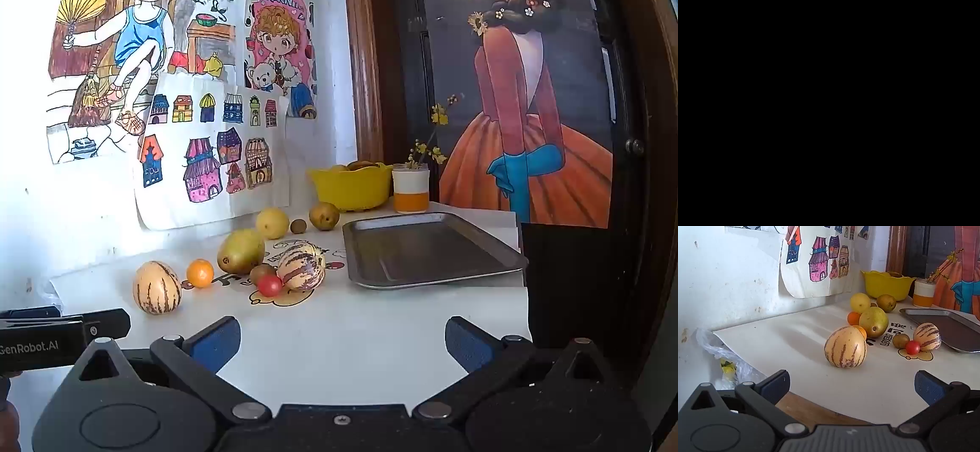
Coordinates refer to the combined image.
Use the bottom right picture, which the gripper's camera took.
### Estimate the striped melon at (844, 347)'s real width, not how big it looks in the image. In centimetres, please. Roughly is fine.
Approximately 5 cm

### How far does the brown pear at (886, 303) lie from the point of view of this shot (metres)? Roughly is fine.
Approximately 0.53 m

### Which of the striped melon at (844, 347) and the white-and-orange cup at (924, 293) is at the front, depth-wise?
The striped melon

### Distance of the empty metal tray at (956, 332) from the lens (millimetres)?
Approximately 441 mm

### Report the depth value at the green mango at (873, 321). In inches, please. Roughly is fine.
Approximately 13 in

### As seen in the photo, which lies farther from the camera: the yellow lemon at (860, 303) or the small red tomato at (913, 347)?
The yellow lemon

